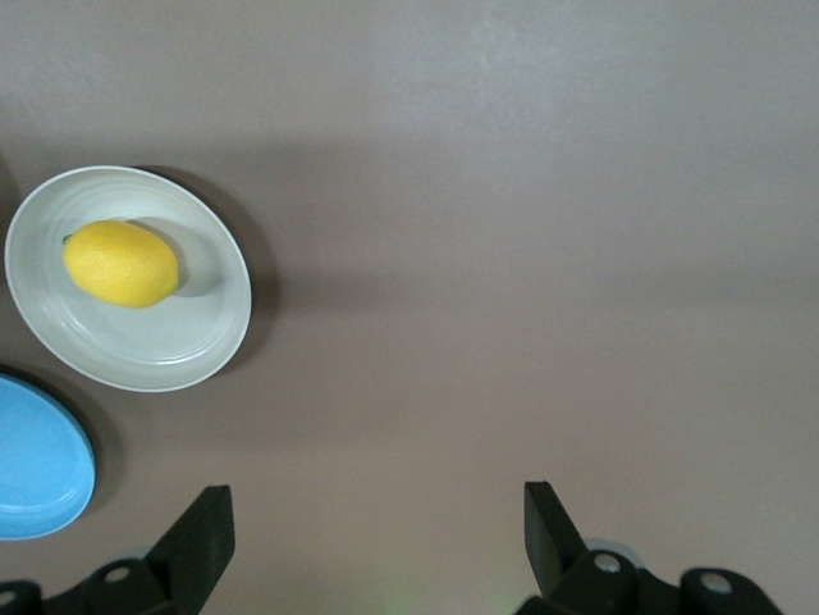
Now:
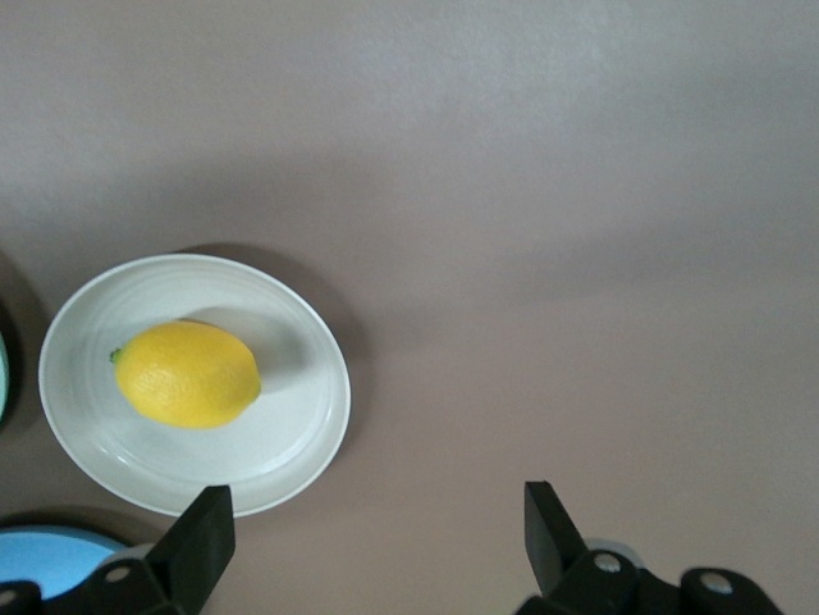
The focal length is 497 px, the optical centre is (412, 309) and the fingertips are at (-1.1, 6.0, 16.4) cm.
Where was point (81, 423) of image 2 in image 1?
[35, 291]
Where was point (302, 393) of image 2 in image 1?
[211, 302]
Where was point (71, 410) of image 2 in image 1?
[29, 280]
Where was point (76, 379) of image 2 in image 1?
[35, 257]
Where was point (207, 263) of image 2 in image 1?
[152, 180]
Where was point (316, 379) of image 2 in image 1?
[224, 294]
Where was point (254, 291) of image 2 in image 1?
[188, 210]
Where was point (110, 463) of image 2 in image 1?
[53, 327]
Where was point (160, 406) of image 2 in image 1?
[91, 280]
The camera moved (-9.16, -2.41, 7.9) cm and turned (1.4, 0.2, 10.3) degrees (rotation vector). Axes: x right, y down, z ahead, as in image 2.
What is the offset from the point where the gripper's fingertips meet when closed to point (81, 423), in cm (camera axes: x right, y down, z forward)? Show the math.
In image 1: (35, 291)
Lens distortion: small
Corrected for the turn = (35, 291) rotated by (-1.4, -0.2, -10.3) degrees = (36, 371)
Parallax in y = 371 − 423 = -52 px
Pixels from centre = 371 − 309 = 62 px
Depth = (focal length × move down − pixels from centre × move ahead) / parallax = (497 × (-2.41) − 62 × 7.9) / (-52) = (-1197.77 − 489.8) / (-52) = -1687.57 / (-52) = 32.5 cm
Right of the camera ≈ -22.0 cm
Down from the camera ≈ 7.5 cm
From the fingertips = (right, down, depth) − fingertips = (-22.0, 7.5, 32.5) − (-1.1, 6.0, 16.4) = (-20.9, 1.5, 16.1) cm
Would closing now pinch that exact spot? no
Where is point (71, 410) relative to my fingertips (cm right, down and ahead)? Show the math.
In image 1: (29, 280)
Lens distortion: small
Corrected for the turn = (29, 280) rotated by (-1.4, -0.2, -10.3) degrees = (28, 361)
Parallax in y = 361 − 410 = -49 px
Pixels from centre = 361 − 309 = 52 px
Depth = (focal length × move down − pixels from centre × move ahead) / parallax = (497 × (-2.41) − 52 × 7.9) / (-49) = (-1197.77 − 410.8) / (-49) = -1608.57 / (-49) = 32.8 cm
Right of the camera ≈ -22.8 cm
Down from the camera ≈ 6.8 cm
From the fingertips = (right, down, depth) − fingertips = (-22.8, 6.8, 32.8) − (-1.1, 6.0, 16.4) = (-21.7, 0.8, 16.4) cm
Would closing now pinch that exact spot? no
